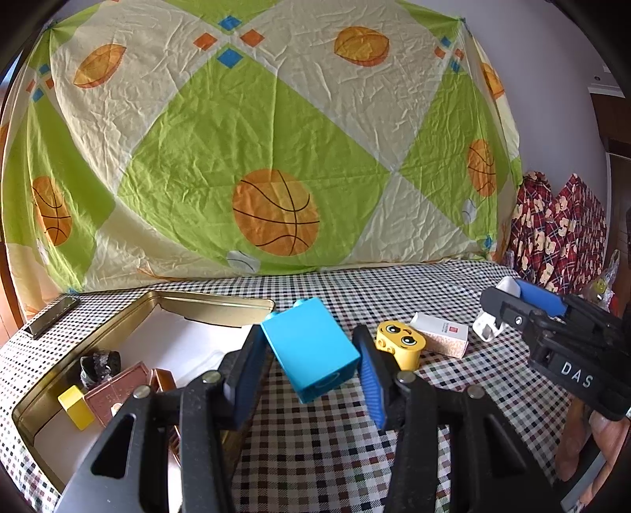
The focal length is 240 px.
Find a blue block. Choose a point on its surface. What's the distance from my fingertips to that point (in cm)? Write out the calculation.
Where the fingertips would meet: pixel (308, 332), depth ≈ 13.1 cm
Blue block: pixel (316, 355), depth ≈ 9.8 cm
Forward = object depth - fingertip depth = 9.8 - 13.1 = -3.3 cm
Right of the fingertips ≈ 0.4 cm
Down from the fingertips ≈ 0.1 cm
Straight-line distance = sqrt(forward^2 + right^2 + down^2) = sqrt((-3.3)^2 + 0.4^2 + 0.1^2) = 3.3 cm
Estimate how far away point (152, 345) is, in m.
0.246
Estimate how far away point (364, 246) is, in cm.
48.2
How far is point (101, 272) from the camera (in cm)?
36.8
